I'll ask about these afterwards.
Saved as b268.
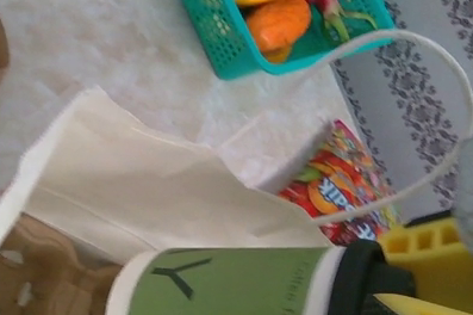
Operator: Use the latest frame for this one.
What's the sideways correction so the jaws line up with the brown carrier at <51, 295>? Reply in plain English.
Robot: The left-right offset of the brown carrier at <51, 295> with respect to the end effector is 10.8 centimeters left.
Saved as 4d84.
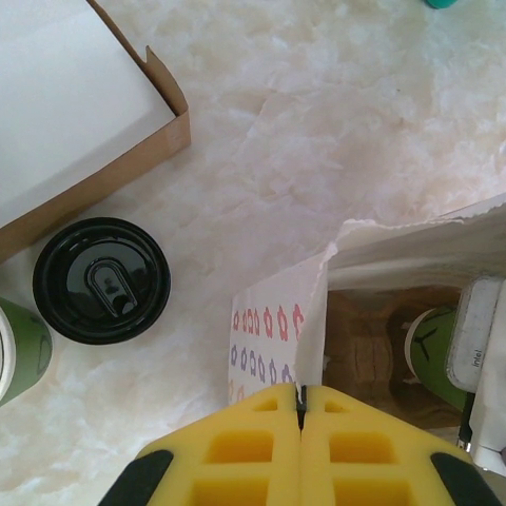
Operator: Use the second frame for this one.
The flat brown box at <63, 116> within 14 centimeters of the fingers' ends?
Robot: No
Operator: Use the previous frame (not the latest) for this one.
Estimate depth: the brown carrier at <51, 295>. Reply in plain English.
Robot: The estimated depth of the brown carrier at <51, 295> from the camera is 40.3 centimeters.
